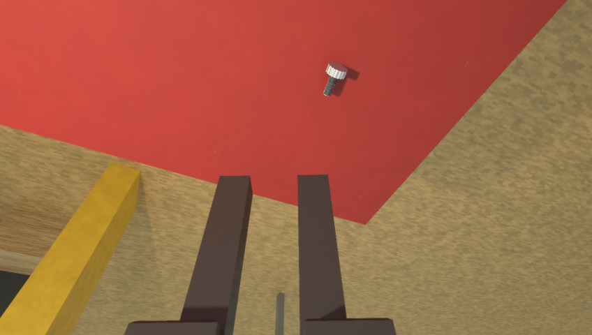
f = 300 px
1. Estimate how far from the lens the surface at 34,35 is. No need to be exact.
335mm
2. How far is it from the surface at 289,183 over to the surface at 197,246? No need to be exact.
1775mm
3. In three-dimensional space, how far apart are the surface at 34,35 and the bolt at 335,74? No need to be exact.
340mm
